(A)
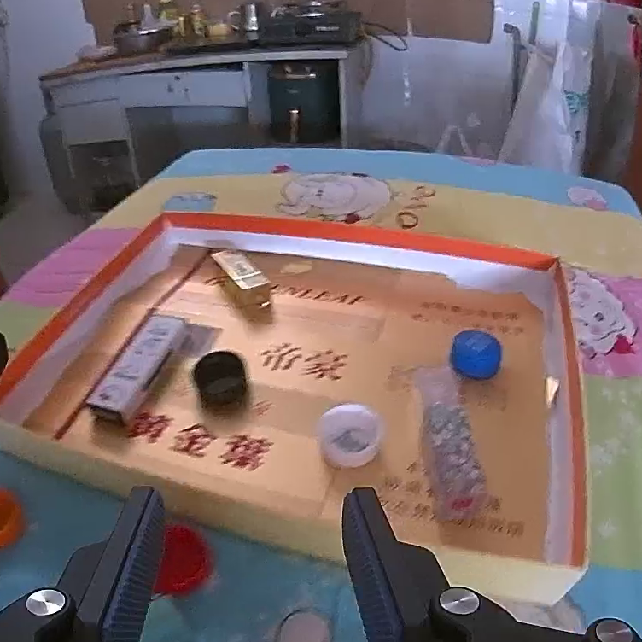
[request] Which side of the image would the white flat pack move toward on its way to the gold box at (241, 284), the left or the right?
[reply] right
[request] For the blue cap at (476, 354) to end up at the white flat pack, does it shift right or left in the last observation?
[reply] left
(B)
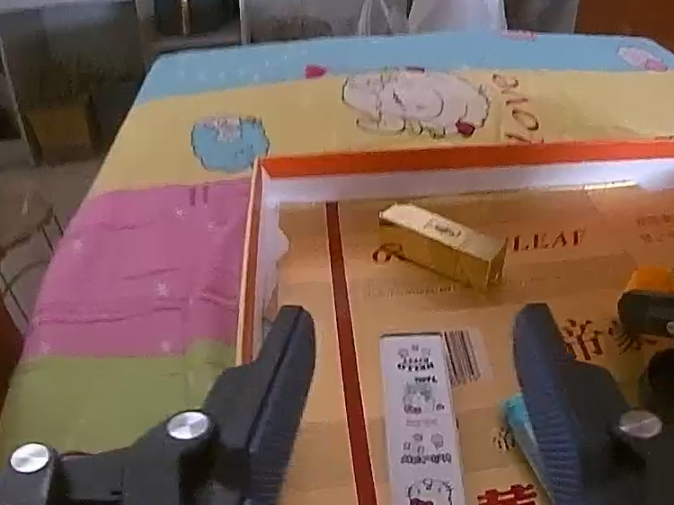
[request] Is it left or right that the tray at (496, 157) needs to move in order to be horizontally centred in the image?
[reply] left
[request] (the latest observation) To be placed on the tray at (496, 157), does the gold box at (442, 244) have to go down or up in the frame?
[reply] up
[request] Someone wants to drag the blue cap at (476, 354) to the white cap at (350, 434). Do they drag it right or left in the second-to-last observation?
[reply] left
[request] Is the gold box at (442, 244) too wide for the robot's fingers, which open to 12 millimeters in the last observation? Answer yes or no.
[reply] yes
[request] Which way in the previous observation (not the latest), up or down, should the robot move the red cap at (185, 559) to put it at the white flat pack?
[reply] up
